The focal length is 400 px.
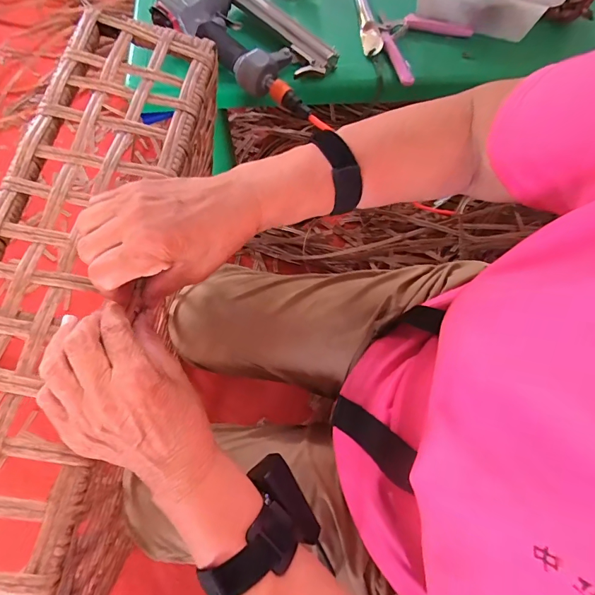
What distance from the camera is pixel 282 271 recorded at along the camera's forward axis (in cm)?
98.8

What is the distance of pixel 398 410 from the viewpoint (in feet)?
1.16

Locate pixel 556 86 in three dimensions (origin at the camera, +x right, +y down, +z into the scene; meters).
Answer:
(0.172, -0.141, 0.270)

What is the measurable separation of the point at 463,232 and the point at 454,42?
478 mm

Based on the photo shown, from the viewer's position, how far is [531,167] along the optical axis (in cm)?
28.1

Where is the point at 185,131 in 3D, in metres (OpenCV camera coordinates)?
(-0.105, -0.156, 0.363)

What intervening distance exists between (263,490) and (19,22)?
1637mm

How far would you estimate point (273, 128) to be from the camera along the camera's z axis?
1135 millimetres

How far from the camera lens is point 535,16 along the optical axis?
58.5cm

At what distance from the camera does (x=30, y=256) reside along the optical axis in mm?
298

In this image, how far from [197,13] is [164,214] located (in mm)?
449

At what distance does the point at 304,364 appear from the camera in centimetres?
46.9

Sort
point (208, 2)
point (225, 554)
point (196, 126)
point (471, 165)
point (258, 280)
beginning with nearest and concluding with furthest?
1. point (225, 554)
2. point (471, 165)
3. point (196, 126)
4. point (258, 280)
5. point (208, 2)

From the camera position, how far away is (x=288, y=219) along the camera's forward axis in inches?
11.96

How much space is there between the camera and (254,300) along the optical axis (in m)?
0.45

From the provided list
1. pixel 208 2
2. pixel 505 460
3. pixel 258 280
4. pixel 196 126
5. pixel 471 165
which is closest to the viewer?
pixel 505 460

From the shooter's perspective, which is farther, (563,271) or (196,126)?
(196,126)

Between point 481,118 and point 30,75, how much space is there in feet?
4.58

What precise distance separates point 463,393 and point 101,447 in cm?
24.1

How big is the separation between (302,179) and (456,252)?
32.42 inches

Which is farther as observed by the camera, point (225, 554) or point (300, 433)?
point (300, 433)

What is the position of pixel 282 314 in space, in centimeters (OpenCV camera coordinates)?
(-1.8, 1.9, 44.6)

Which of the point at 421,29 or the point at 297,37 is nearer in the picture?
the point at 297,37
